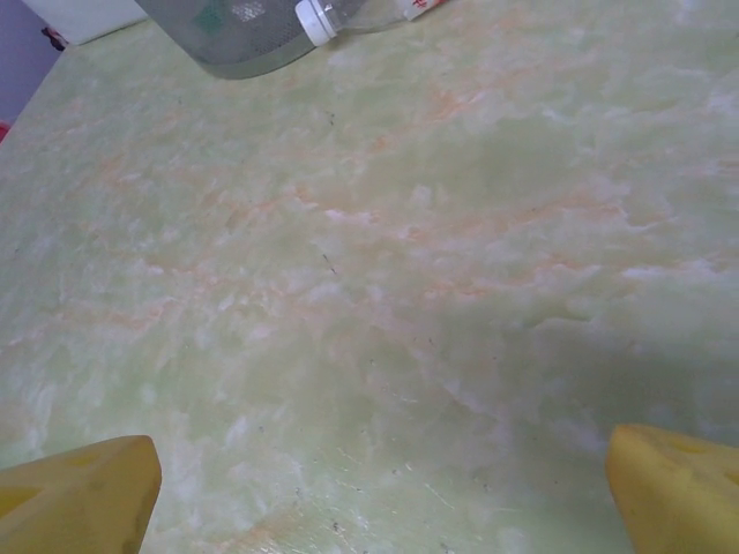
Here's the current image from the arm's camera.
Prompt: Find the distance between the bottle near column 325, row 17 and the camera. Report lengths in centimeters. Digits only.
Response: 32.5

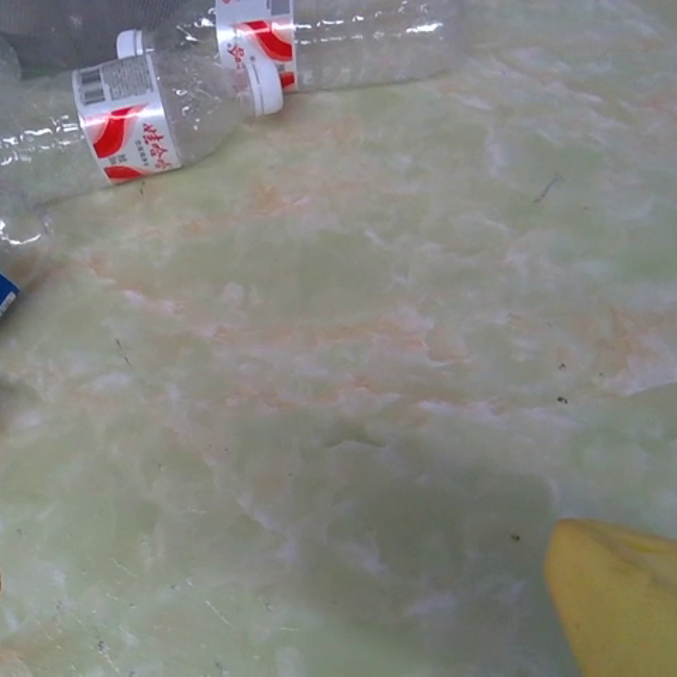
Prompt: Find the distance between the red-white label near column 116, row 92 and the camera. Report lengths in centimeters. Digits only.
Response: 31.6

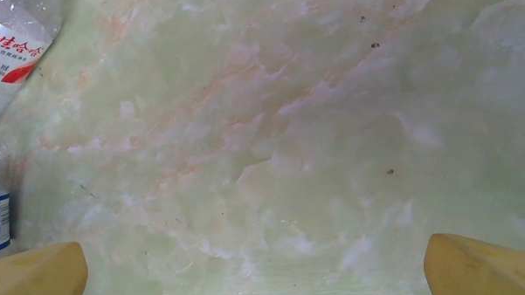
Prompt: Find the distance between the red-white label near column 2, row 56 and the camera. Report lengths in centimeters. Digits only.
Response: 26.1

